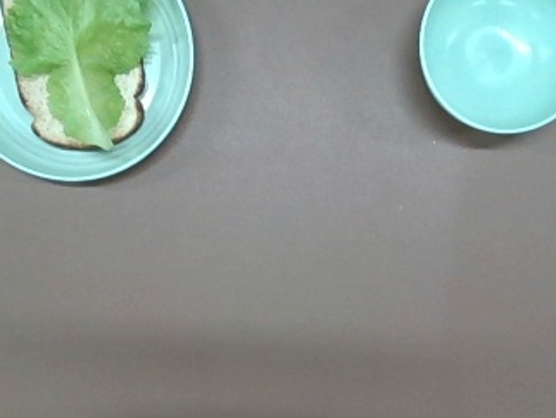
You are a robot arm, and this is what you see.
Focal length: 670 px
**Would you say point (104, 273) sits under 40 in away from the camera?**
yes

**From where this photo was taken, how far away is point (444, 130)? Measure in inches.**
approximately 22.4 in

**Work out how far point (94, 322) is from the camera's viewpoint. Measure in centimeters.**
approximately 57.0 cm

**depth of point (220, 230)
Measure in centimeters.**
approximately 56.9 cm

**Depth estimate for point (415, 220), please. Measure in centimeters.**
approximately 56.8 cm

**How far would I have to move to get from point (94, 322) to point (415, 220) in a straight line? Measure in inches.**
approximately 11.3 in

